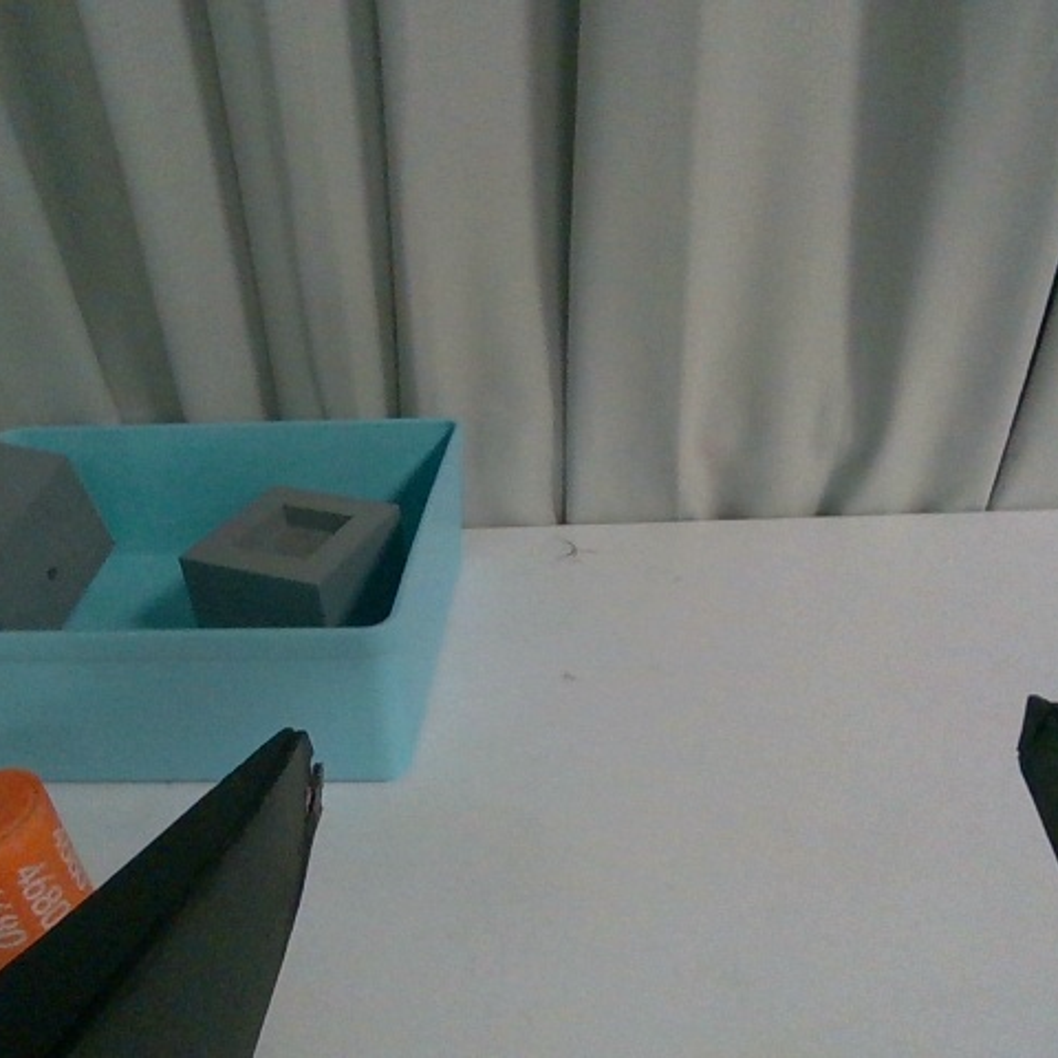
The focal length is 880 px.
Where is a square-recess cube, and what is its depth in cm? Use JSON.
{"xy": [287, 563], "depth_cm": 47.3}
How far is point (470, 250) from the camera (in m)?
0.547
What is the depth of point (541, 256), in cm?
55.8
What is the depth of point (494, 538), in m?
0.657
